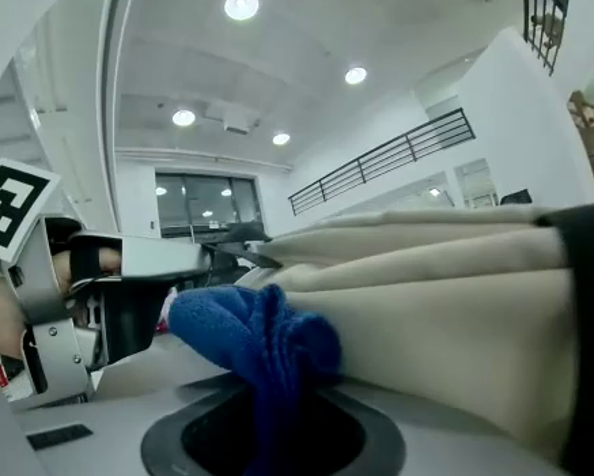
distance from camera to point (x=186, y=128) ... 4.98 meters
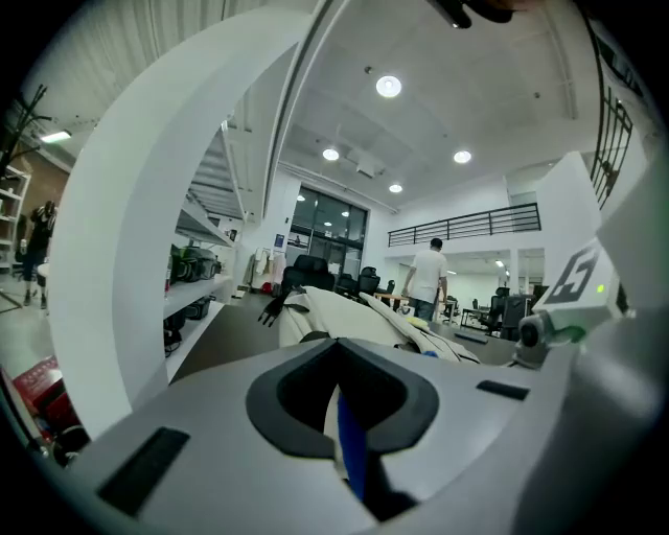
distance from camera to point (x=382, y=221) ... 7.21 meters
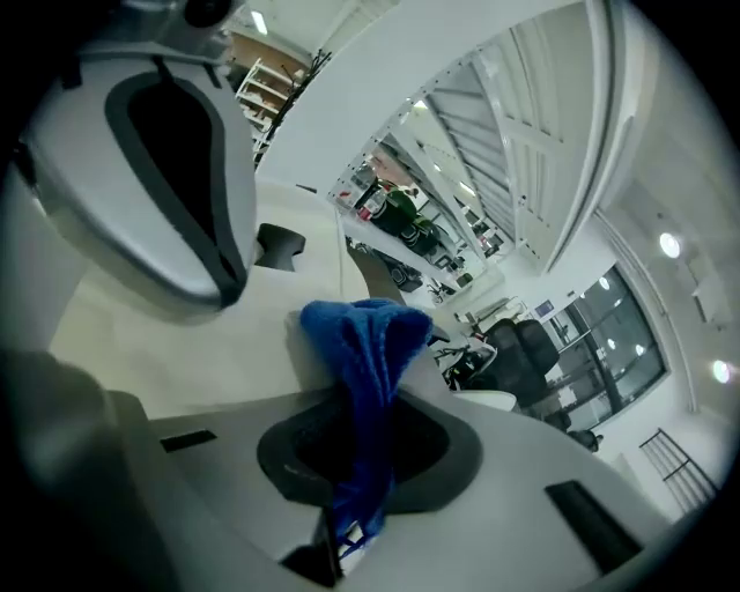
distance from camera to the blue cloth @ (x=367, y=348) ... 0.08 meters
